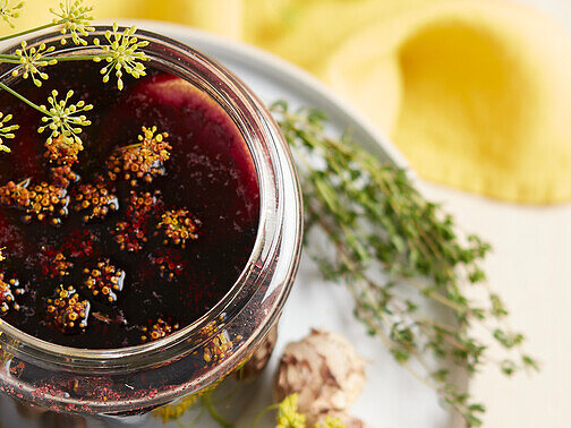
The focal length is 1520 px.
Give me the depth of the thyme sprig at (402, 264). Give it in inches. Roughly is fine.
22

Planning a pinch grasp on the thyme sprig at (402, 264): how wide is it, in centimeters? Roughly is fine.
5

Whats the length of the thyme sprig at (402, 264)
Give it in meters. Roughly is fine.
0.14

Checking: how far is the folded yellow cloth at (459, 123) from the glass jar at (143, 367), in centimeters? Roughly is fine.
27

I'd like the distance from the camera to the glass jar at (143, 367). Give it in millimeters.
458

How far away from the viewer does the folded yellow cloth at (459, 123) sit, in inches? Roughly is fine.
26

